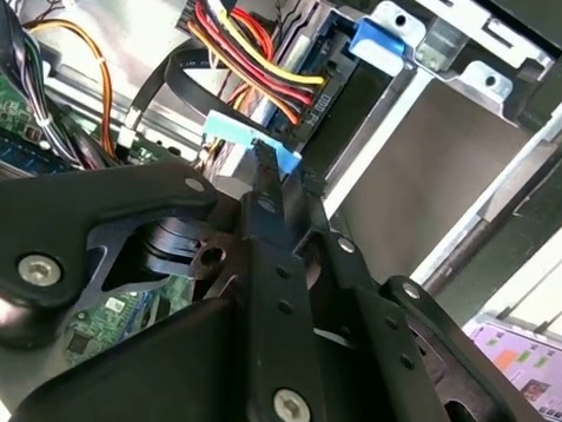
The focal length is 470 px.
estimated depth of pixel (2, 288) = 62 mm.
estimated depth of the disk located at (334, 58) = 152 mm.
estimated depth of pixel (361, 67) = 154 mm.
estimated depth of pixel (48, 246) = 71 mm.
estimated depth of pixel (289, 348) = 75 mm.
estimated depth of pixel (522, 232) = 161 mm.
